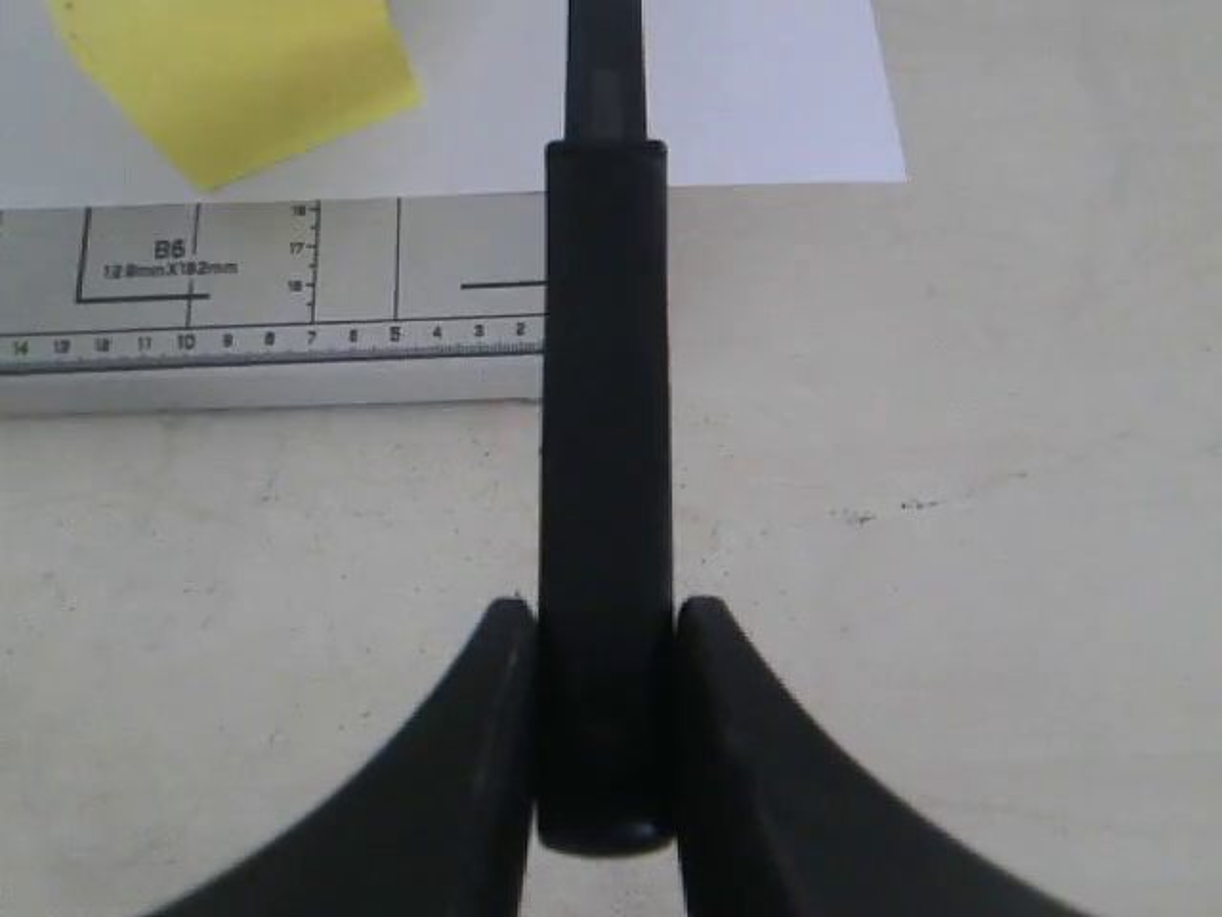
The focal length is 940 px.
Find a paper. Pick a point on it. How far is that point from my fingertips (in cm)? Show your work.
Where the fingertips would meet: pixel (603, 669), depth ~ 12.0 cm
Paper: pixel (235, 85), depth ~ 20.8 cm
Ahead = object depth - fingertip depth = 20.8 - 12.0 = 8.8 cm
Right of the fingertips ~ -8.1 cm
Down from the fingertips ~ -10.5 cm
Total distance = sqrt(ahead**2 + right**2 + down**2) = sqrt(8.8**2 + (-8.1)**2 + (-10.5)**2) = 15.9 cm
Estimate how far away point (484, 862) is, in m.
0.07
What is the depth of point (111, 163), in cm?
24.0
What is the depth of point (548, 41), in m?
0.24
